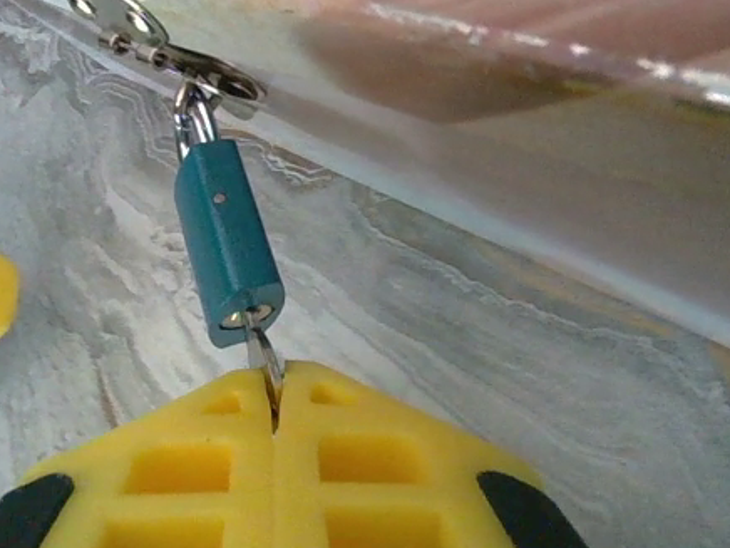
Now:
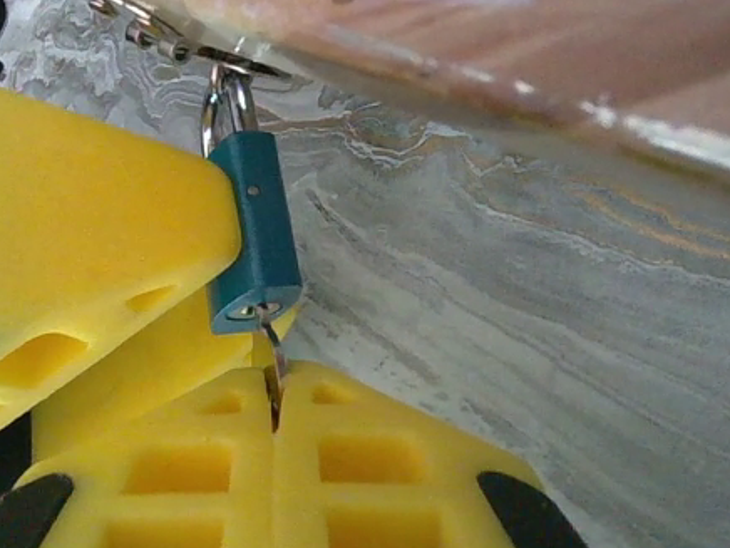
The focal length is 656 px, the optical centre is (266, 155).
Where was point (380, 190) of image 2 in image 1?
[285, 202]
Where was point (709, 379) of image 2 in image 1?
[537, 404]
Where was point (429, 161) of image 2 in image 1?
[334, 182]
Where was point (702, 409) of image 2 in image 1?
[527, 430]
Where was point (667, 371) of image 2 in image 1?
[504, 394]
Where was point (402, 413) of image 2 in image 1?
on the gripper
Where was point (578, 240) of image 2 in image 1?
[451, 270]
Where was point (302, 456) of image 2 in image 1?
on the gripper
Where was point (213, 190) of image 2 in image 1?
moved
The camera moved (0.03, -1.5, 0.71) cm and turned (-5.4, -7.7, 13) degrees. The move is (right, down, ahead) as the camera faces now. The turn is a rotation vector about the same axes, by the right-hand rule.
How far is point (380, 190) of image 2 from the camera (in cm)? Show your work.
Match in image 1: (285, 202)
Lens distortion: small
Corrected for the turn = (285, 202) rotated by (5.4, 7.7, -13) degrees = (377, 125)
Shift in y = 125 - 190 = -65 px
Pixels from centre = 125 - 155 = -30 px
Depth = (focal length · move down - pixels from centre · move ahead) / shift = (656 · (-1.5) - (-30) · 0.71) / (-65) = (-984 - (-21.3)) / (-65) = -962.7 / (-65) = 14.8 cm
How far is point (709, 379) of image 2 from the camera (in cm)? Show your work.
Match in image 1: (537, 404)
Lens distortion: small
Corrected for the turn = (537, 404) rotated by (5.4, 7.7, -13) degrees = (683, 272)
Shift in y = 272 - 379 = -107 px
Pixels from centre = 272 - 155 = 117 px
Depth = (focal length · move down - pixels from centre · move ahead) / shift = (656 · (-1.5) - 117 · 0.71) / (-107) = (-984 - 83.07) / (-107) = -1067.07 / (-107) = 10.0 cm
